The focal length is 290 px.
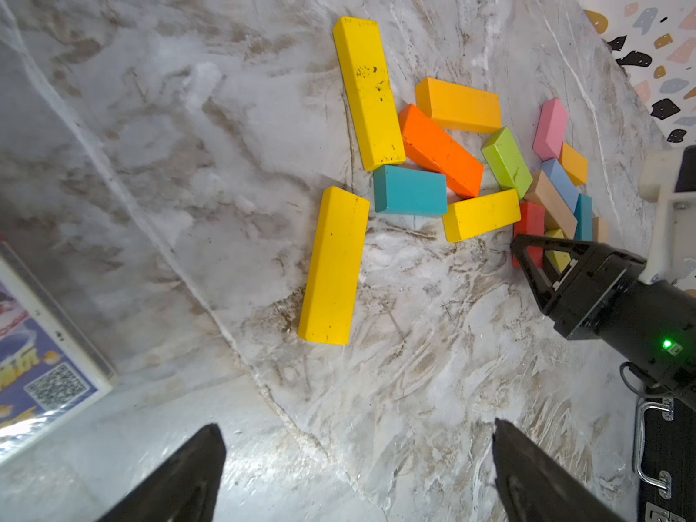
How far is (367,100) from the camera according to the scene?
202 mm

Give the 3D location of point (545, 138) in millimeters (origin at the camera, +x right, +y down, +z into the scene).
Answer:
(213, -122, 313)

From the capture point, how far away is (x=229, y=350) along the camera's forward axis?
0.539ft

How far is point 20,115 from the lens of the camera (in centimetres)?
13.1

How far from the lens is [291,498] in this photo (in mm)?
174

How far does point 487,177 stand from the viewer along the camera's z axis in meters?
0.282

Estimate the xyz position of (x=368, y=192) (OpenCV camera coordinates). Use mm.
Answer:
(15, -47, 216)

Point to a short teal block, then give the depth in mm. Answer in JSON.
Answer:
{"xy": [410, 190], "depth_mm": 216}

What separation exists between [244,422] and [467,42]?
34.5 cm

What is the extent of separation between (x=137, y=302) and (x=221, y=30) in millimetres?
147

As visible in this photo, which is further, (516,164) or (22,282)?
(516,164)

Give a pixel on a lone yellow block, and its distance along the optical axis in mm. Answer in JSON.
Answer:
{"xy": [332, 266], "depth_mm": 182}

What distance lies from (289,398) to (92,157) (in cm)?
15.3

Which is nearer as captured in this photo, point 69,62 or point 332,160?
point 69,62

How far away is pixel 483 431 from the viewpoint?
0.859 feet

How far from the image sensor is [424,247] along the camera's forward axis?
0.787 feet

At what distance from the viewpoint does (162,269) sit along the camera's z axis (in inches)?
5.98

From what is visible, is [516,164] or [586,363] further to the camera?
[586,363]

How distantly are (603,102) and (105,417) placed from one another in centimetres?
62.7
